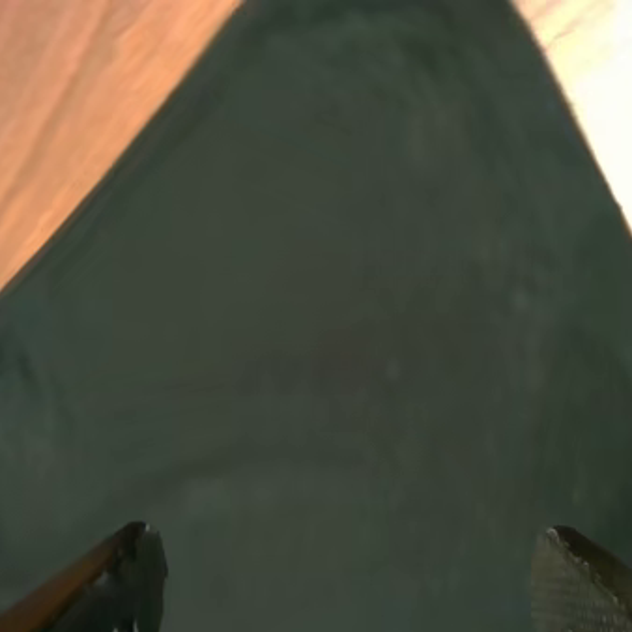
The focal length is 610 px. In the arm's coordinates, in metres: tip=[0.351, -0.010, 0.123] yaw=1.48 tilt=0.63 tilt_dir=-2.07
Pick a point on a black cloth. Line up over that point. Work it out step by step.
Black cloth: pixel (328, 358)
Spot straight below the gripper: (568, 376)
Error right in the picture ≈ -0.101 m
Error up in the picture ≈ -0.008 m (measured parallel to the ground, though from here the point appears above the landing spot)
Picture right, in the arm's axes = (cos(yaw), sin(yaw)) = (cos(1.48), sin(1.48)) = (0.091, 0.996)
Picture up, in the arm's axes = (-sin(yaw), cos(yaw)) = (-0.996, 0.091)
Move = error right × picture right + error up × picture up = -0.101 × (0.091, 0.996) + (-0.008) × (-0.996, 0.091) = (-0.001, -0.101) m
Target = tip + move = (0.351, -0.010) + (-0.001, -0.101) = (0.350, -0.111) m
Distance to move = √((-0.001)² + (-0.101)²) = 0.101 m
Lined up before the move (within 0.02 m)? 0.101 ≥ 0.02, so no
